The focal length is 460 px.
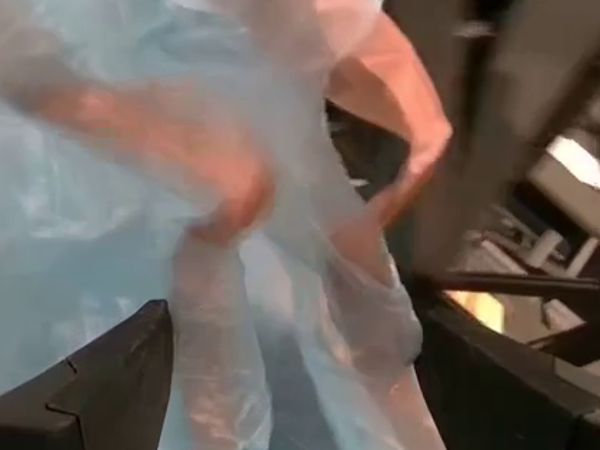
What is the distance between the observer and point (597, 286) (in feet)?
1.827

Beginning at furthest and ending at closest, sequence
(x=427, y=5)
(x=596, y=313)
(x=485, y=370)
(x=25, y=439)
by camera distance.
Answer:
(x=596, y=313) > (x=427, y=5) > (x=485, y=370) > (x=25, y=439)

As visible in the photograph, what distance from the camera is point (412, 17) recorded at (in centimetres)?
10.2

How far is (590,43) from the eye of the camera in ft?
0.341

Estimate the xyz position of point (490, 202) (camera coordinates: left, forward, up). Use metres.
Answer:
(-0.036, 0.092, 0.004)

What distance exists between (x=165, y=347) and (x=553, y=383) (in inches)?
2.64

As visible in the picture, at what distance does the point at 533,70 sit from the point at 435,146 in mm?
28

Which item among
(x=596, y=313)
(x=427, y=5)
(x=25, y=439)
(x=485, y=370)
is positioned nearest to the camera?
(x=25, y=439)

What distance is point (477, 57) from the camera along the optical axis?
104 millimetres

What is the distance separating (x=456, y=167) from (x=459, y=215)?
0.010m

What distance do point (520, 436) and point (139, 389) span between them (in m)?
0.061

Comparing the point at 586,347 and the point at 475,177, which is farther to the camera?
the point at 586,347

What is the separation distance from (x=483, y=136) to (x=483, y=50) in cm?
2.1

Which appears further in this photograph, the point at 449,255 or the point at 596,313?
the point at 596,313

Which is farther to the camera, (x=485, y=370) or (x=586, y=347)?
(x=586, y=347)

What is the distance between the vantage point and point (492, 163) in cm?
9.5

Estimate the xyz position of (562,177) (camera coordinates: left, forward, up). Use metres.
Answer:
(-0.507, 0.951, 0.091)

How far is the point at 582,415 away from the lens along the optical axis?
0.061 meters

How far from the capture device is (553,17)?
4.09 inches

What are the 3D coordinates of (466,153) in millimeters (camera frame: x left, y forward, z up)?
(-33, 96, 14)

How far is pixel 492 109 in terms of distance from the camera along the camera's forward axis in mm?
99

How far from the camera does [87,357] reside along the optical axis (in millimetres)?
69

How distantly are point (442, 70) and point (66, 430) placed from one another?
96mm
